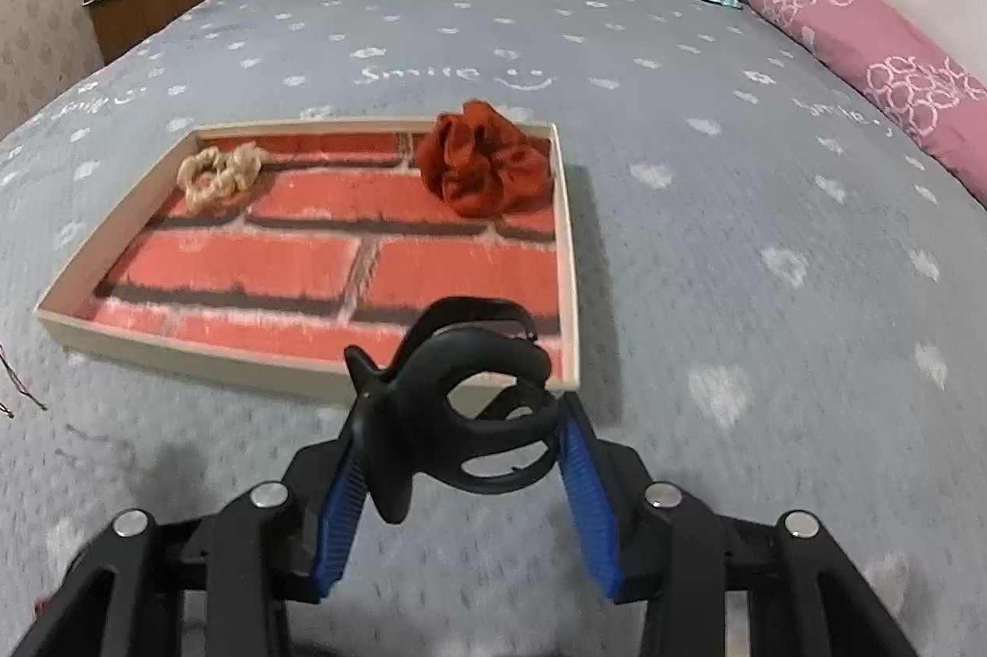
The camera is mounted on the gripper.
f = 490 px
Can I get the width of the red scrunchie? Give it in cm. 9.5 cm
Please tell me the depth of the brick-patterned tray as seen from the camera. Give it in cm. 27.9 cm
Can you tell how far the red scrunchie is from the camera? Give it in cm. 31.5 cm
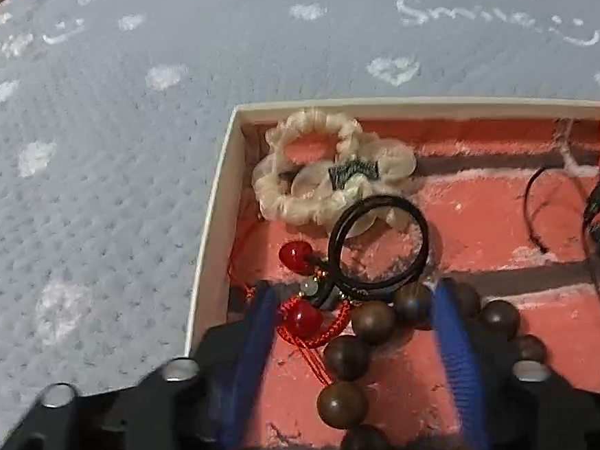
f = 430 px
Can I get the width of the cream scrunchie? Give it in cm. 7.2 cm
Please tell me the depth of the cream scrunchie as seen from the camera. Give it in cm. 20.1 cm
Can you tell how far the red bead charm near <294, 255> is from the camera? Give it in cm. 19.5 cm
